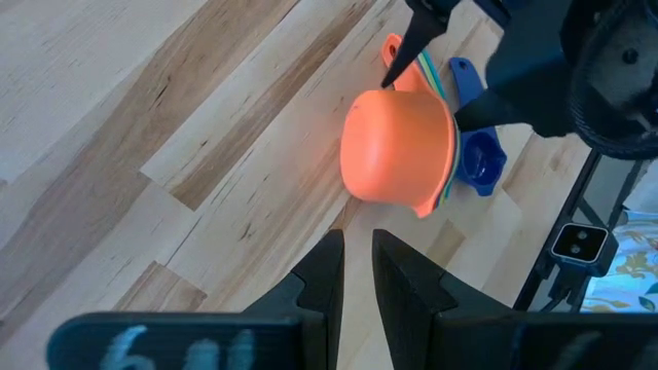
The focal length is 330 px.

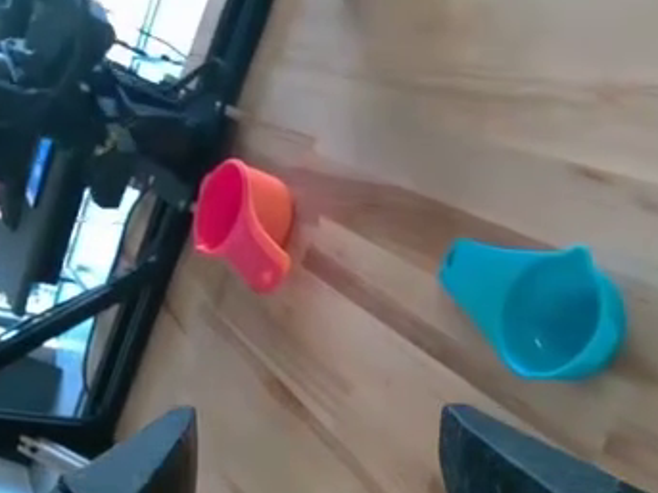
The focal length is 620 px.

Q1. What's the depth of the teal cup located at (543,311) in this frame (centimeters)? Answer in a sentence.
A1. Its depth is about 31.0 cm.

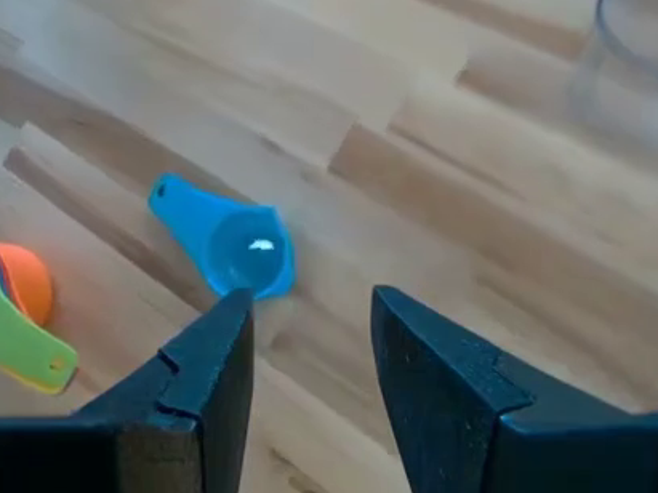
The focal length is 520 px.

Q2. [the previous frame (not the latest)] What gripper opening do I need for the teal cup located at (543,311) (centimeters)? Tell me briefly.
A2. About 6.3 cm across.

